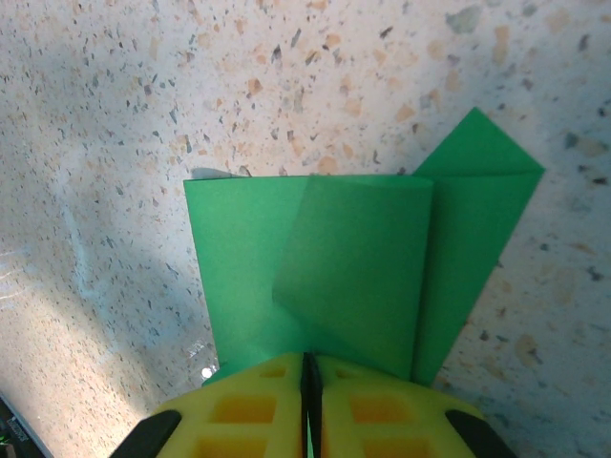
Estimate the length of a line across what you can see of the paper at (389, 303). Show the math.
Real span ≈ 4.1 cm
Edge pixels: (358, 177), (408, 379)
Apparent span = sqrt((408 - 358)^2 + (379 - 177)^2) = 208 px
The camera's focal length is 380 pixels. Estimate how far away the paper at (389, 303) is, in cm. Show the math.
Depth = focal length * real span / apparent span = 380 * 4.1 / 208 = 7.5 cm
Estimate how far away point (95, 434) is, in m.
0.23
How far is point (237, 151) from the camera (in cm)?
8.8
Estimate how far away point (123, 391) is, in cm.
18.1
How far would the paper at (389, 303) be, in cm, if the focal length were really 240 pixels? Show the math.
Depth = focal length * real span / apparent span = 240 * 4.1 / 208 = 4.7 cm
